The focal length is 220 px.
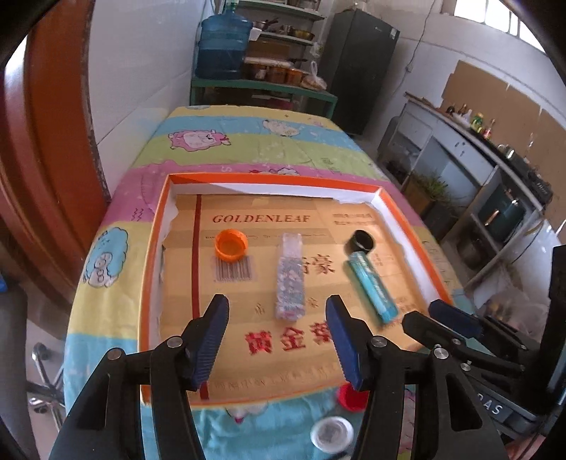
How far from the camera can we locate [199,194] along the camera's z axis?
0.251 meters

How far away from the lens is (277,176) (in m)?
0.258

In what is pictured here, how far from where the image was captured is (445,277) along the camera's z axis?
25.6 cm

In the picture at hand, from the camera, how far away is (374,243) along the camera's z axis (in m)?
0.240

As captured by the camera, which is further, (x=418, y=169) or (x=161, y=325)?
(x=418, y=169)

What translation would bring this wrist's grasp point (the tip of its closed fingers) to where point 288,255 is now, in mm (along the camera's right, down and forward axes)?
(8, -23, 60)

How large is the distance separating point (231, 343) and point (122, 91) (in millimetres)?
356

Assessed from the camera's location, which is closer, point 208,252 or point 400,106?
point 208,252

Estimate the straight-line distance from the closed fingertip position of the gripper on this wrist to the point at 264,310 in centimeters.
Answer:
5.1

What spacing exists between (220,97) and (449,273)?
1955mm

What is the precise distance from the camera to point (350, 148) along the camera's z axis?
48.1 cm

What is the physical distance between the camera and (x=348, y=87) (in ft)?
5.639

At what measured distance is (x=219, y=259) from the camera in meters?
0.194

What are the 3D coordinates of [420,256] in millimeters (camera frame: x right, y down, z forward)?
(180, 17, 237)

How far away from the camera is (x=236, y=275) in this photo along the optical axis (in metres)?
0.189

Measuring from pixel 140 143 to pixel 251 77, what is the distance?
0.947 metres

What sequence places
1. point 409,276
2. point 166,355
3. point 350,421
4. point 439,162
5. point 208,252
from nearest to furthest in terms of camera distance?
point 166,355, point 350,421, point 208,252, point 409,276, point 439,162

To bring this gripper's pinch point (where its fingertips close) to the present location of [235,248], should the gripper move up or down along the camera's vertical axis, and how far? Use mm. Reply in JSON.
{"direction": "up", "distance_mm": 29}

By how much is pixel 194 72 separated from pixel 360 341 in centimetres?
127.0

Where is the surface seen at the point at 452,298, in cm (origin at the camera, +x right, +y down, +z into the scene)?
(24.9, 8.0, 23.3)

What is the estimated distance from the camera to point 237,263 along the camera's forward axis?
0.646 feet

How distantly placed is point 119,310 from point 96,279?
4.6cm

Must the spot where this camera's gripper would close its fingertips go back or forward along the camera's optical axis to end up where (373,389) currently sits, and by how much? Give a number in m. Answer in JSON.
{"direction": "back", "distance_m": 0.077}

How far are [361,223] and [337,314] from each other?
0.695ft

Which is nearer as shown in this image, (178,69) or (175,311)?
(175,311)

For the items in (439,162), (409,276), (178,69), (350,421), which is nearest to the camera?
(350,421)

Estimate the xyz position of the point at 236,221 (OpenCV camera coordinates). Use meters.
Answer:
(-0.047, -0.023, 0.236)
